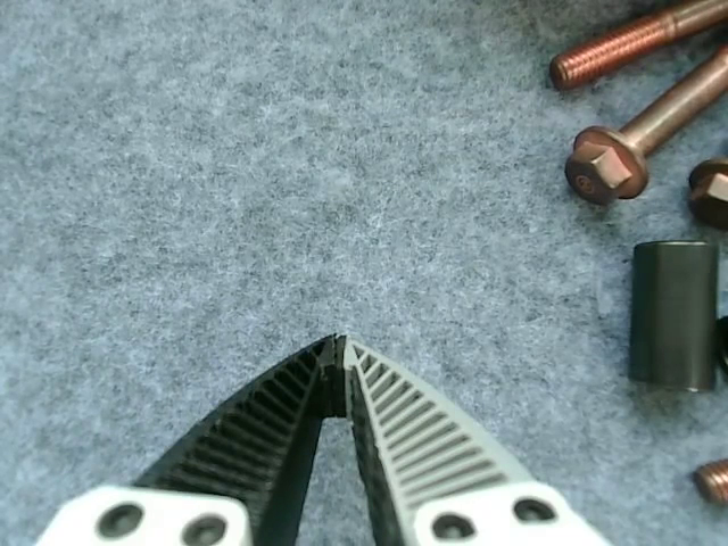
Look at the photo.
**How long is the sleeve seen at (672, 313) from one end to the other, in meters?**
0.033 meters

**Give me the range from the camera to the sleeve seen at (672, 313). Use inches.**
4.6 inches

